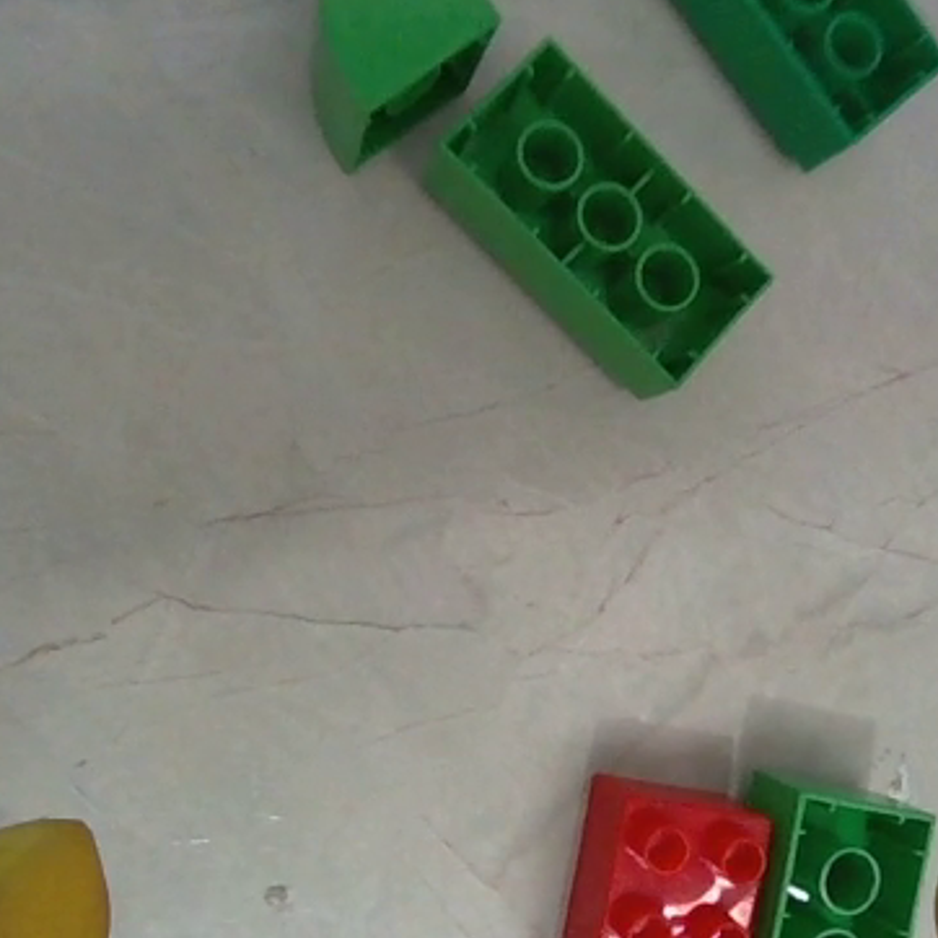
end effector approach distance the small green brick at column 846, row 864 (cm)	8
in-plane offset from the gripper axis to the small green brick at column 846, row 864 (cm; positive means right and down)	(7, 8)
